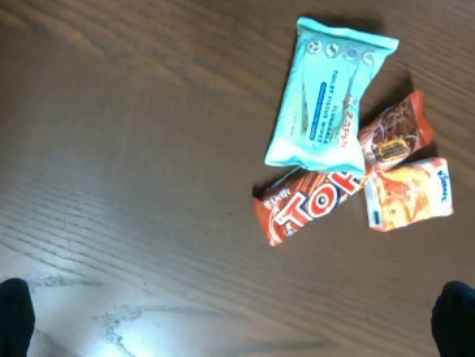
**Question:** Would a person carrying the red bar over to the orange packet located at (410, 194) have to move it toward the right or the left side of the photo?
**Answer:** right

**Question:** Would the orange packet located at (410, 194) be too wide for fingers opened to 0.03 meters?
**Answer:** yes

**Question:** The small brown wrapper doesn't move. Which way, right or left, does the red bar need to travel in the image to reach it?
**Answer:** right

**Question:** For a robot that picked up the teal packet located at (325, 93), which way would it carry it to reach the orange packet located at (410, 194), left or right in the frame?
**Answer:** right

